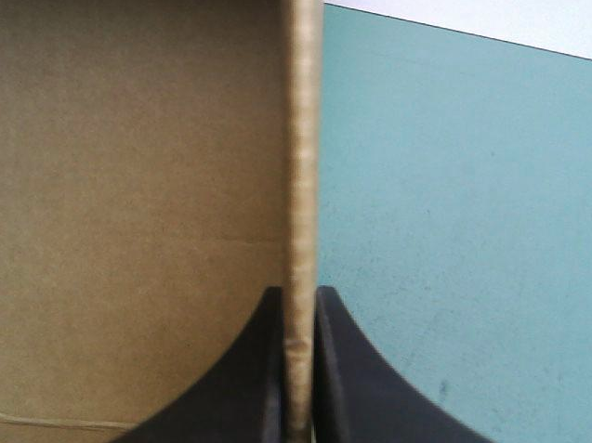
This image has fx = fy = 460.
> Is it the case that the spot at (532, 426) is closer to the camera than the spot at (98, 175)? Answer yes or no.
no
